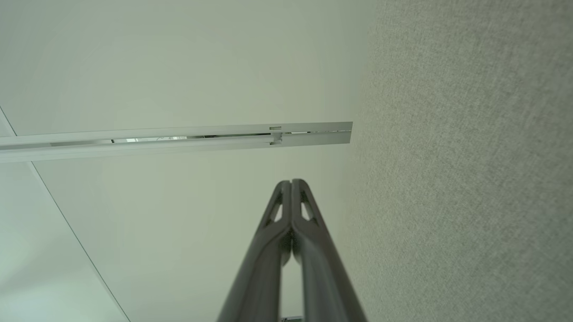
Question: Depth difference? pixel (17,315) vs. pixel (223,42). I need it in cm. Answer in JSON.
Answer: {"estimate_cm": 40.6}

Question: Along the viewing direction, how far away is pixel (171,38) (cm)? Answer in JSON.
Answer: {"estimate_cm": 63.8}

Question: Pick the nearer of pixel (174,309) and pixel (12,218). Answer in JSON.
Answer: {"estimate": "pixel (12,218)"}

